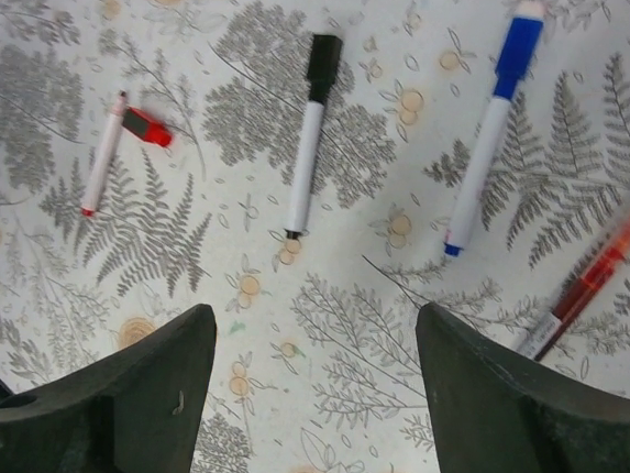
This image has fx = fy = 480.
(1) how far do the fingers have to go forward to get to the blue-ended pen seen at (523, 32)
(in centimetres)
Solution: 11.4 centimetres
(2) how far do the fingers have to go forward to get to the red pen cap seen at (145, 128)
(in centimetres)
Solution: 16.1 centimetres
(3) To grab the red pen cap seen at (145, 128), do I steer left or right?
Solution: Left
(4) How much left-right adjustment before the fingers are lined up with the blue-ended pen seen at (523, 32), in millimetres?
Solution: 86 millimetres right
